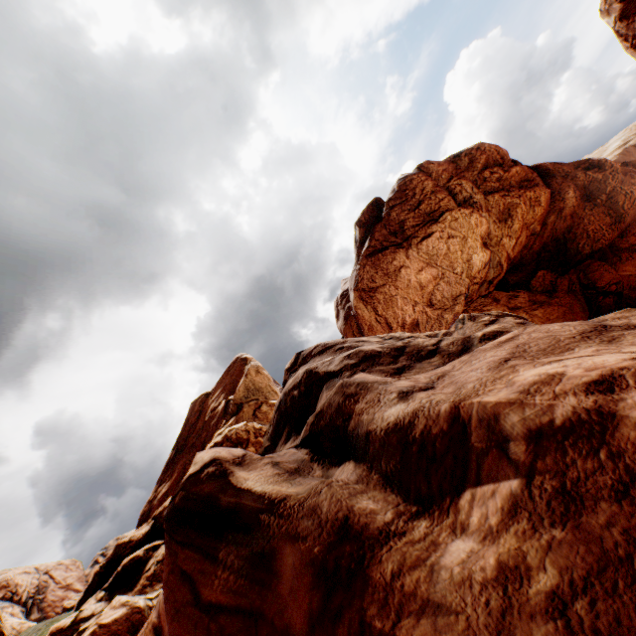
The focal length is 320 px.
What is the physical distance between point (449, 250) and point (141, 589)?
29.1 metres

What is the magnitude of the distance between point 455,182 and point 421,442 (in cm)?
2994

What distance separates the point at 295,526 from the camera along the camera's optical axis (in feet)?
15.9

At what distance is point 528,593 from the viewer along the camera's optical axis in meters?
2.80

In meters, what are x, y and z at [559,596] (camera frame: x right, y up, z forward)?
(2.01, -2.32, 2.64)

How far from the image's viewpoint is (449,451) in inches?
170

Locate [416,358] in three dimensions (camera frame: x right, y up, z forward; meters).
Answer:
(2.89, -1.17, 9.28)

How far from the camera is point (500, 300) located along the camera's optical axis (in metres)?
32.6

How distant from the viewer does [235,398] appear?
22969 millimetres

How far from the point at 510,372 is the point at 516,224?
94.4 feet

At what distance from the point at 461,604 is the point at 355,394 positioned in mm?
4084

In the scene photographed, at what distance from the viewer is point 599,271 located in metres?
31.7

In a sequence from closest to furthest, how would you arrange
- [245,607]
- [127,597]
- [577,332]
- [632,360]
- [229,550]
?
1. [632,360]
2. [245,607]
3. [229,550]
4. [577,332]
5. [127,597]

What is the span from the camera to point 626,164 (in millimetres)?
29750

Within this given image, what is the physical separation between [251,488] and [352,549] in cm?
260

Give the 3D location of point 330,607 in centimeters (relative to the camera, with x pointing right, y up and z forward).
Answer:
(15, -358, 393)

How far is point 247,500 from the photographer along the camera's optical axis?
230 inches

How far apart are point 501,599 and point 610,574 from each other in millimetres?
921

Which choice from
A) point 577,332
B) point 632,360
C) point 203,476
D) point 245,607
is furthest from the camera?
point 203,476

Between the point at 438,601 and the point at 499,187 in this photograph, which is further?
the point at 499,187

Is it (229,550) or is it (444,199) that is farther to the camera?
(444,199)

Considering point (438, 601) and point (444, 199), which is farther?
point (444, 199)

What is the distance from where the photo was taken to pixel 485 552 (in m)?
3.30
